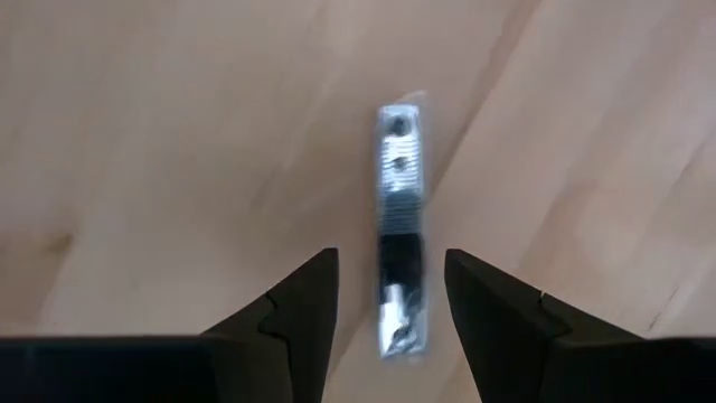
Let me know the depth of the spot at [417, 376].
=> 143 mm
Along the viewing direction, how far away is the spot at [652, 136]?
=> 137 mm
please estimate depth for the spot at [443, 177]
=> 122 mm
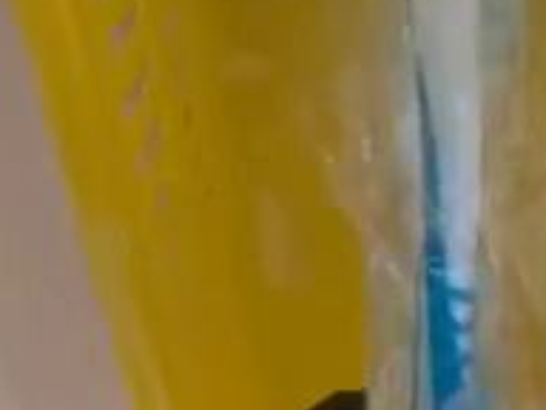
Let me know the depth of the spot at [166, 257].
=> 119 mm
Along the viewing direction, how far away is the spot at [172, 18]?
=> 126 mm
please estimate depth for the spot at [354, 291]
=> 172 mm
